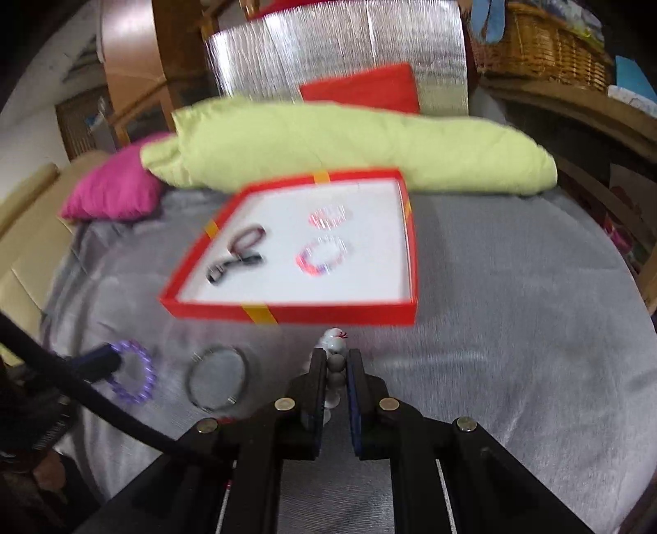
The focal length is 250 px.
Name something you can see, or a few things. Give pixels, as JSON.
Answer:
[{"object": "white bracelet", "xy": [334, 341]}]

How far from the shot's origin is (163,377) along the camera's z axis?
19.5 centimetres

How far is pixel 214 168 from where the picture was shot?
39.9cm

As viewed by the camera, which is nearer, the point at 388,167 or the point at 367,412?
the point at 367,412

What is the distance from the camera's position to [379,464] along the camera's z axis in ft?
0.422

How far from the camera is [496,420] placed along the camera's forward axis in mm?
128

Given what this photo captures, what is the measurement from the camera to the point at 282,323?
0.219 metres

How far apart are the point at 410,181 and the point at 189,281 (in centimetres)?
34.6

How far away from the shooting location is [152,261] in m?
0.361

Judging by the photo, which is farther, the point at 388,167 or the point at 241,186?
the point at 241,186

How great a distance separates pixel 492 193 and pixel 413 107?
1.814 feet

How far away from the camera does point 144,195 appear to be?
1.519 feet

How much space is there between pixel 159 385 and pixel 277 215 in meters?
0.275

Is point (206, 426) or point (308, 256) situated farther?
point (308, 256)

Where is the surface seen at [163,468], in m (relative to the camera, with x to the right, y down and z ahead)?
(-0.047, 0.049, 0.044)

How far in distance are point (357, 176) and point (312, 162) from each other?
0.253 ft

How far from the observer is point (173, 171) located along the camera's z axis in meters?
0.433

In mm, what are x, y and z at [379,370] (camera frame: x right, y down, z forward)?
(34, 59, 175)
